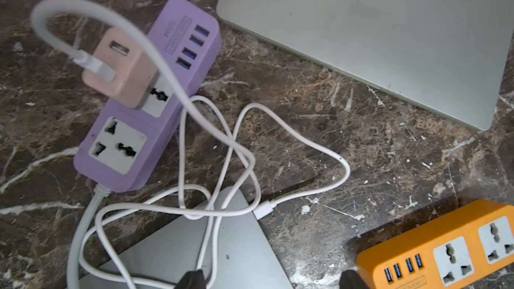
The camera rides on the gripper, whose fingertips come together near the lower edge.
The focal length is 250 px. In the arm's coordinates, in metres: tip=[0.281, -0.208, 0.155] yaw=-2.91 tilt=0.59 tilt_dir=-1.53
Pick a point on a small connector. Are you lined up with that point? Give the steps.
Small connector: at (265, 207)
Where the gripper would land: (251, 219)
Gap right in the image ≈ 0.013 m
Gap up in the image ≈ 0.009 m
Image right, in the arm's axes = (cos(yaw), sin(yaw)) = (cos(-2.91), sin(-2.91)) = (-0.973, -0.230)
Image up, in the arm's axes = (-sin(yaw), cos(yaw)) = (0.230, -0.973)
Move = gap right · image right + gap up · image up = 0.013 · (-0.973, -0.230) + 0.009 · (0.230, -0.973) = (-0.011, -0.012) m
Target = tip + move = (0.281, -0.208) + (-0.011, -0.012) = (0.270, -0.220) m
Length of the move = √((-0.011)² + (-0.012)²) = 0.016 m
Lined up (within 0.02 m)? 0.016 < 0.02, so yes
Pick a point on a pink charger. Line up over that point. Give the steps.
Pink charger: at (120, 69)
Where the gripper would land: (251, 219)
Gap right in the image ≈ -0.089 m
Gap up in the image ≈ 0.102 m
Image right, in the arm's axes = (cos(yaw), sin(yaw)) = (cos(-2.91), sin(-2.91)) = (-0.973, -0.230)
Image up, in the arm's axes = (-sin(yaw), cos(yaw)) = (0.230, -0.973)
Move = gap right · image right + gap up · image up = -0.089 · (-0.973, -0.230) + 0.102 · (0.230, -0.973) = (0.110, -0.079) m
Target = tip + move = (0.281, -0.208) + (0.110, -0.079) = (0.391, -0.287) m
Length of the move = √(0.110² + (-0.079)²) = 0.135 m
Already lined up (within 0.02 m)? 0.135 ≥ 0.02, so no
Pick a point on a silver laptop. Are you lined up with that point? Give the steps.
Silver laptop: at (379, 35)
Where the gripper would land: (251, 219)
Gap right in the image ≈ 0.128 m
Gap up in the image ≈ 0.168 m
Image right, in the arm's axes = (cos(yaw), sin(yaw)) = (cos(-2.91), sin(-2.91)) = (-0.973, -0.230)
Image up, in the arm's axes = (-sin(yaw), cos(yaw)) = (0.230, -0.973)
Move = gap right · image right + gap up · image up = 0.128 · (-0.973, -0.230) + 0.168 · (0.230, -0.973) = (-0.086, -0.193) m
Target = tip + move = (0.281, -0.208) + (-0.086, -0.193) = (0.195, -0.401) m
Length of the move = √((-0.086)² + (-0.193)²) = 0.211 m
Lined up (within 0.02 m)? 0.211 ≥ 0.02, so no
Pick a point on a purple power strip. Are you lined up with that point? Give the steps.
Purple power strip: at (172, 35)
Where the gripper would land: (251, 219)
Gap right in the image ≈ -0.069 m
Gap up in the image ≈ 0.148 m
Image right, in the arm's axes = (cos(yaw), sin(yaw)) = (cos(-2.91), sin(-2.91)) = (-0.973, -0.230)
Image up, in the arm's axes = (-sin(yaw), cos(yaw)) = (0.230, -0.973)
Move = gap right · image right + gap up · image up = -0.069 · (-0.973, -0.230) + 0.148 · (0.230, -0.973) = (0.101, -0.128) m
Target = tip + move = (0.281, -0.208) + (0.101, -0.128) = (0.382, -0.336) m
Length of the move = √(0.101² + (-0.128)²) = 0.163 m
Lined up (within 0.02 m)? 0.163 ≥ 0.02, so no
